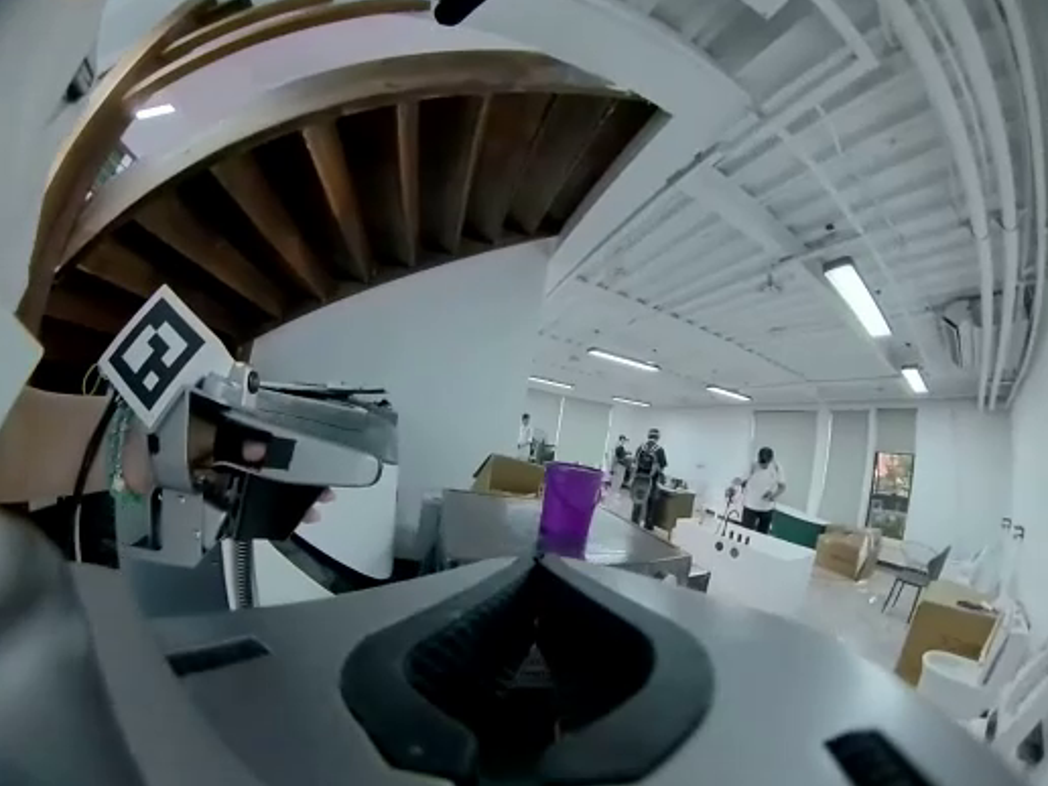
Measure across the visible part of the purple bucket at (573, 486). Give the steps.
True size ≈ 14.5 cm
Edge pixels: (542, 498), (597, 504)
Size in the image = √((597 − 542)² + (504 − 498)²) = 55 px
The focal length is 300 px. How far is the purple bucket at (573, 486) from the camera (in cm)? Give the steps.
Depth = focal length × true size ÷ size in the image = 300 × 14.5 ÷ 55 = 79.1 cm
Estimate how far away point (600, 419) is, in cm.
573.5
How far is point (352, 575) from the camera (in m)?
0.557
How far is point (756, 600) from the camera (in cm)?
231.3
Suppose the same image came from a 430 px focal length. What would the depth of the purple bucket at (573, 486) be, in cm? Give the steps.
Depth = focal length × true size ÷ size in the image = 430 × 14.5 ÷ 55 = 113.4 cm
